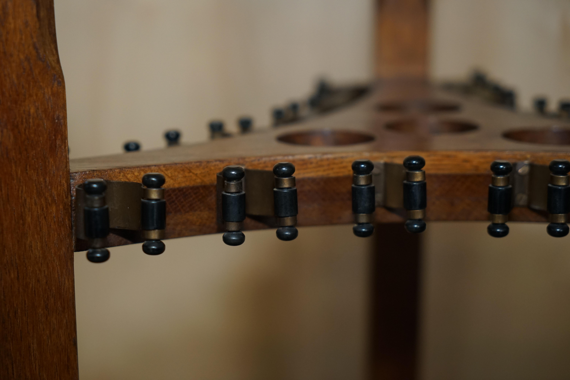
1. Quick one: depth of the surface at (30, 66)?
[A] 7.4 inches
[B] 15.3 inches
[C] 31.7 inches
[B]
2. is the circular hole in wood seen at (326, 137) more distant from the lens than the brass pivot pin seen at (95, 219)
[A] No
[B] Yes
[B]
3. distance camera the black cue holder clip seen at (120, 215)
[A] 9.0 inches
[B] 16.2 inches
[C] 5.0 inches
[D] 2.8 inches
[B]
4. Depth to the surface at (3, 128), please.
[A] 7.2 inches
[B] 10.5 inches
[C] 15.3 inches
[C]
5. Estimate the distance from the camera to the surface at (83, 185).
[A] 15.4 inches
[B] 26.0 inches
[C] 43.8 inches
[A]
